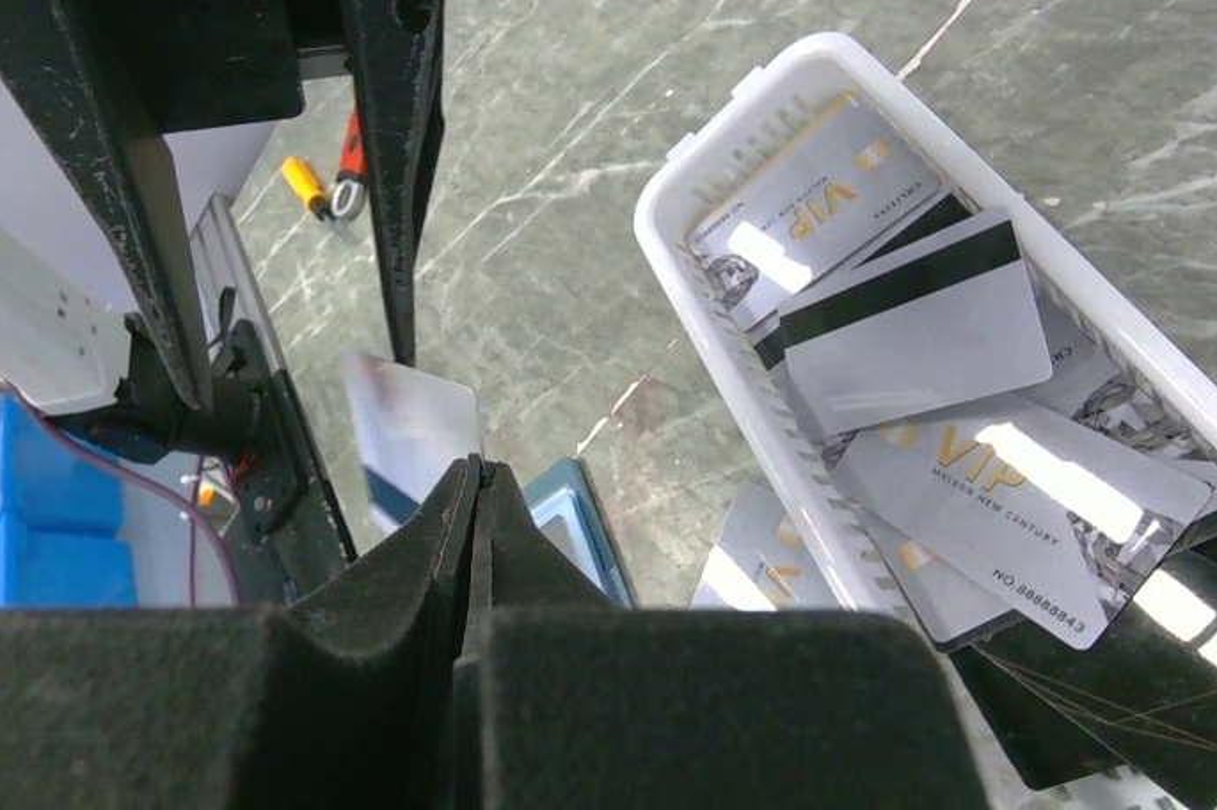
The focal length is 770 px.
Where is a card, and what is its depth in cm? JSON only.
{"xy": [1042, 507], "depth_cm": 22.0}
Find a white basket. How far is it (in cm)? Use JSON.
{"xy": [823, 68], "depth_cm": 28.6}
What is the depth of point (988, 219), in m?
0.228
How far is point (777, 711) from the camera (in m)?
0.030
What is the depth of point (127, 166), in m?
0.153
